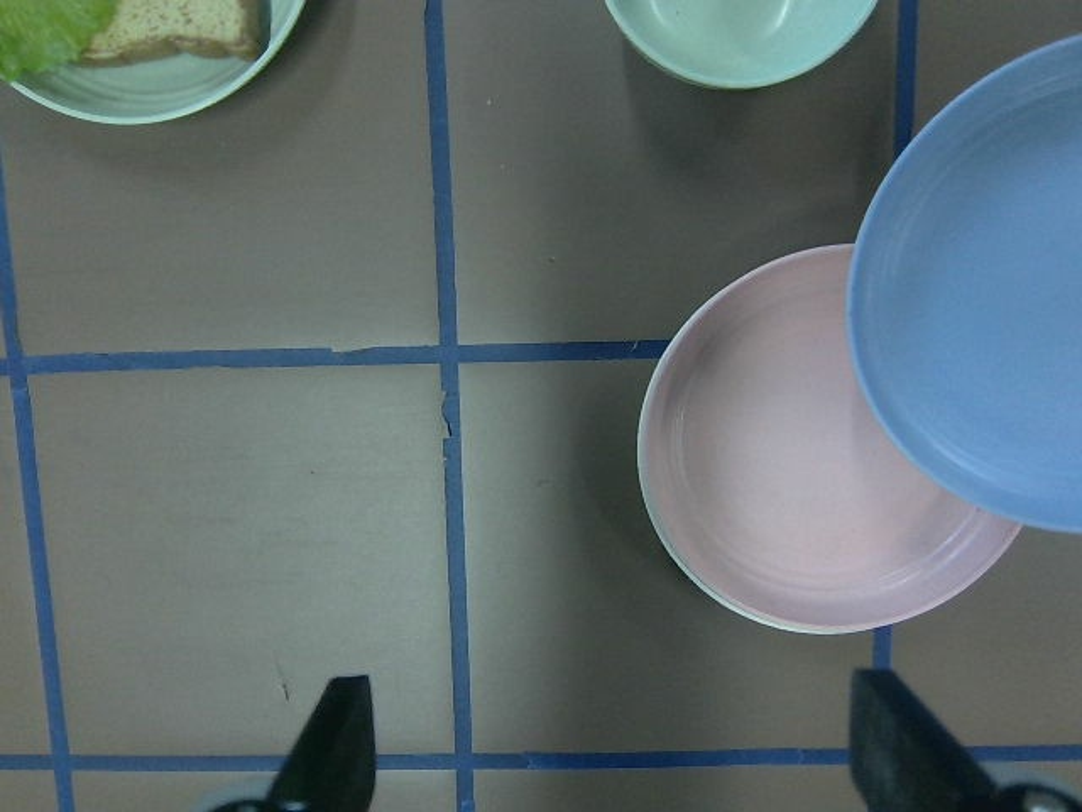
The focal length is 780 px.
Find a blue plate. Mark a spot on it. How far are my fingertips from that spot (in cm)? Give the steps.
Where the fingertips would meet: at (606, 689), depth: about 16.0 cm
Blue plate: at (964, 305), depth: about 35.3 cm
Forward = object depth - fingertip depth = 35.3 - 16.0 = 19.3 cm
Right of the fingertips: about 17.6 cm
Down from the fingertips: about -10.3 cm
Distance = sqrt(forward^2 + right^2 + down^2) = sqrt(19.3^2 + 17.6^2 + (-10.3)^2) = 28.1 cm
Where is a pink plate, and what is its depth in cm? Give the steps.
Pixel: (783, 499)
Edges: (703, 305), (892, 621)
Size in pixels = sqrt((892 - 703)^2 + (621 - 305)^2) = 368 px
Physical size: about 19.9 cm
Distance = focal length * physical size / size in pixels = 780 * 19.9 / 368 = 42.2 cm
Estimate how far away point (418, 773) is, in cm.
46.2
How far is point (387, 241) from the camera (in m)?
0.420
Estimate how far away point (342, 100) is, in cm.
41.1
